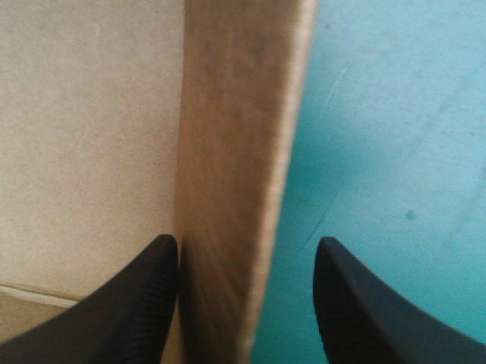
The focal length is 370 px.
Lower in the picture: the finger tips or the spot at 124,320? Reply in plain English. The spot at 124,320 is lower in the picture.
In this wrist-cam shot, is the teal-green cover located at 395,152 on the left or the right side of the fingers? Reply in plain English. For alignment with the teal-green cover located at 395,152, the direction of travel is right.
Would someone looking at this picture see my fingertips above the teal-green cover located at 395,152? No.
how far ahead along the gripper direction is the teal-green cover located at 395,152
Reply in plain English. Along the gripper's pointing direction, the teal-green cover located at 395,152 lies ahead of the fingertips by 0.043 m.
